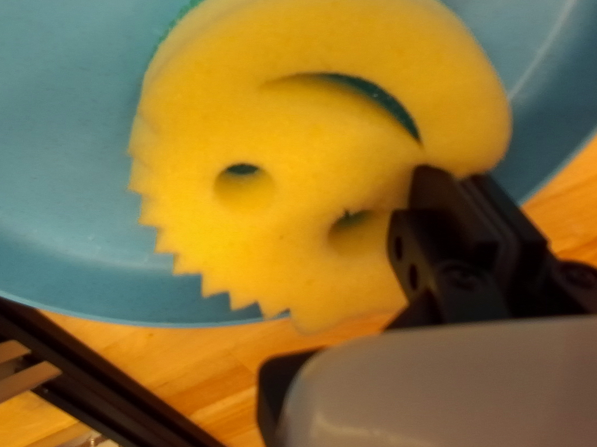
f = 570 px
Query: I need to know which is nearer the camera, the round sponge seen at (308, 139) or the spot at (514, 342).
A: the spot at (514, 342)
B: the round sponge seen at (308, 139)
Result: A
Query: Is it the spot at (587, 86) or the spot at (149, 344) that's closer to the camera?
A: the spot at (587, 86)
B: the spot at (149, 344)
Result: A
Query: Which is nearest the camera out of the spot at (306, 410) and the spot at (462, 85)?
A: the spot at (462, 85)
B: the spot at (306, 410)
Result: B
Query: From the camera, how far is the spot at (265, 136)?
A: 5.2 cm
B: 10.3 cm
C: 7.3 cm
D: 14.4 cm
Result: D
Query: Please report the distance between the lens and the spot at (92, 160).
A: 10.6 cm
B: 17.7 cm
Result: B
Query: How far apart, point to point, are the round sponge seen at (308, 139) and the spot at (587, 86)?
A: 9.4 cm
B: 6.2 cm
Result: A
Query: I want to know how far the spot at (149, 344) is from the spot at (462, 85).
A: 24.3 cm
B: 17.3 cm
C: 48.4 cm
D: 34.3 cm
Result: B
